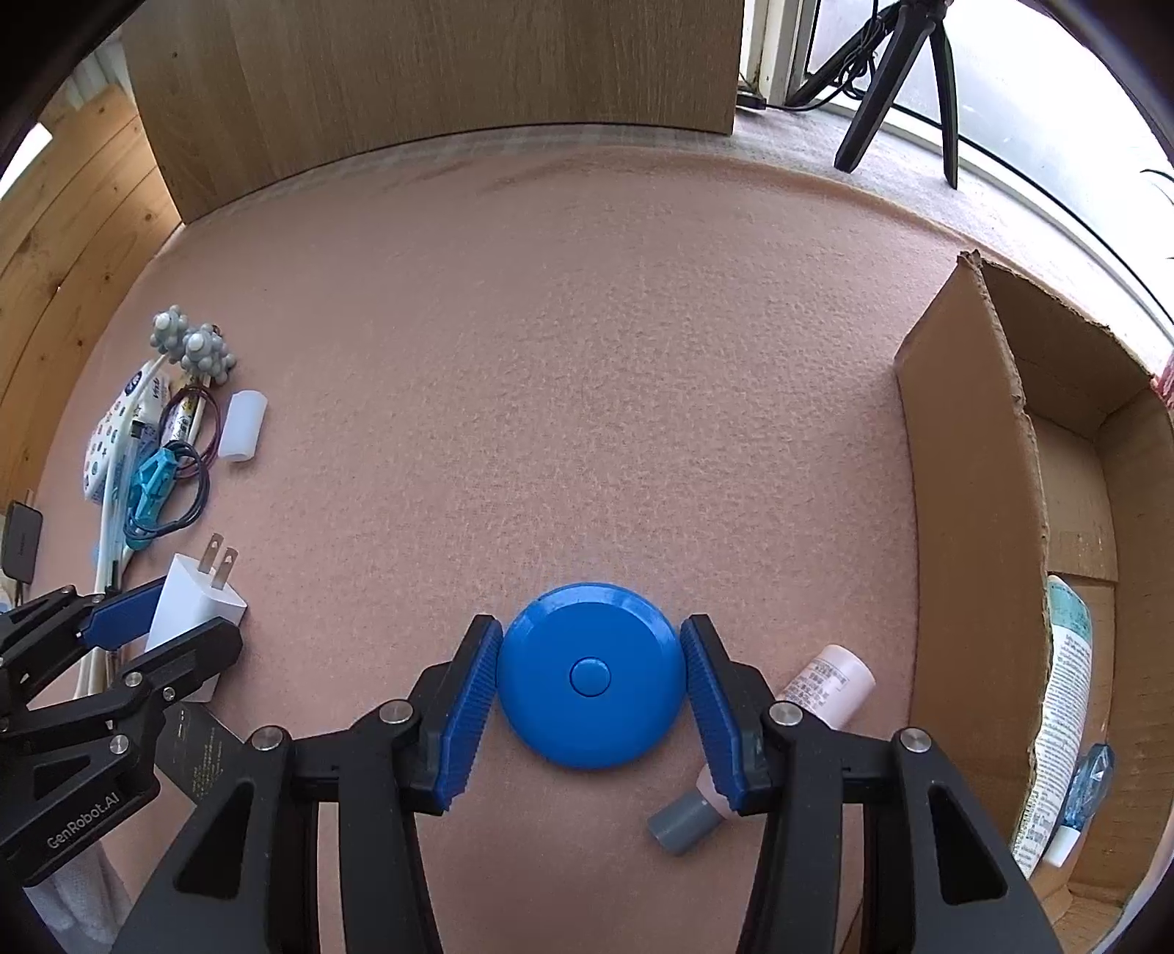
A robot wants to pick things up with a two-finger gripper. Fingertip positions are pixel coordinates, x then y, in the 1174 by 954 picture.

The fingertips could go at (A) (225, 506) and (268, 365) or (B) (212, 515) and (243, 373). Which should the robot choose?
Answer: A

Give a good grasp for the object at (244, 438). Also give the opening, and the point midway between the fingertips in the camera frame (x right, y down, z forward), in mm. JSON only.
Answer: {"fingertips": [[220, 435], [280, 426]], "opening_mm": 43, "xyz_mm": [-150, -35, 156]}

